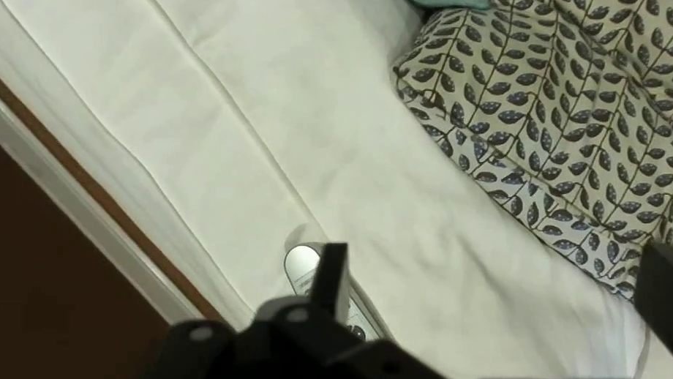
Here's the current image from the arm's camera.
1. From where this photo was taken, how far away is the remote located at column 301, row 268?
453 mm
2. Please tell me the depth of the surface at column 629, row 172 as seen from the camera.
472 mm
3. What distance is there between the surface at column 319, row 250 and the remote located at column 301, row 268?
21 mm
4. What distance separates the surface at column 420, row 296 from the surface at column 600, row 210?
186 mm
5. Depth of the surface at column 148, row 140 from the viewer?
495 mm
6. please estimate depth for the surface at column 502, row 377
451 mm
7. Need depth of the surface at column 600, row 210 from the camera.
474 mm
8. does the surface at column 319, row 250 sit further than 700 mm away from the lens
no
